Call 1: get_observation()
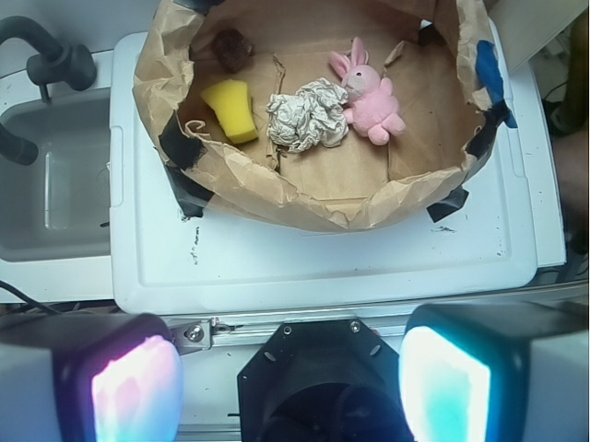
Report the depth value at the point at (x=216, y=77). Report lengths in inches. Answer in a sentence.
By my estimate, the point at (x=216, y=77) is 11.7 in from the camera.
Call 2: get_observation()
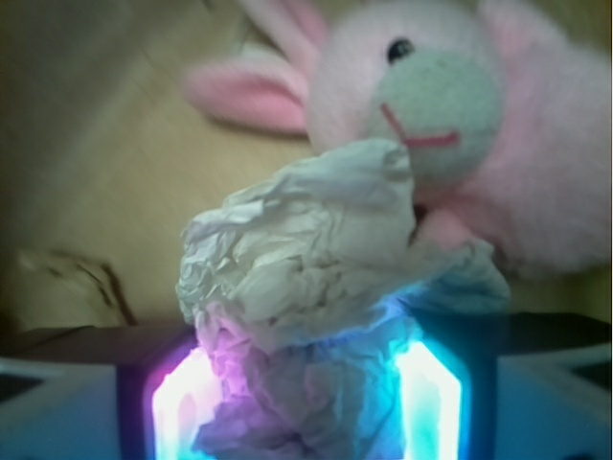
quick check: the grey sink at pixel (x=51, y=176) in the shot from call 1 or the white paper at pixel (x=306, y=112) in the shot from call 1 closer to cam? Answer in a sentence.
Checking the grey sink at pixel (x=51, y=176) in the shot from call 1 against the white paper at pixel (x=306, y=112) in the shot from call 1, the one with less depth is the white paper.
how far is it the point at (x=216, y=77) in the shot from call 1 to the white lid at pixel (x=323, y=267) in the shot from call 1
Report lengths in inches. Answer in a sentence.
The distance separating the point at (x=216, y=77) in the shot from call 1 and the white lid at pixel (x=323, y=267) in the shot from call 1 is roughly 8.4 in.
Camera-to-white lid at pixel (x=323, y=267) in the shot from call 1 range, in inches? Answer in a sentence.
The white lid at pixel (x=323, y=267) in the shot from call 1 is at a depth of 11.0 in.
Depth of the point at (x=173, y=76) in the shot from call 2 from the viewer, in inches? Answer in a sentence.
The distance from the camera to the point at (x=173, y=76) in the shot from call 2 is 3.2 in.
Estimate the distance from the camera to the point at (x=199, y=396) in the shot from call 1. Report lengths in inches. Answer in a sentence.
From the lens, the point at (x=199, y=396) in the shot from call 1 is about 10.7 in away.
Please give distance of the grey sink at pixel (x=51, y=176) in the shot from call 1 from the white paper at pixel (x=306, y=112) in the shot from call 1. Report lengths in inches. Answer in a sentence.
The actual distance between the grey sink at pixel (x=51, y=176) in the shot from call 1 and the white paper at pixel (x=306, y=112) in the shot from call 1 is close to 11.6 in.
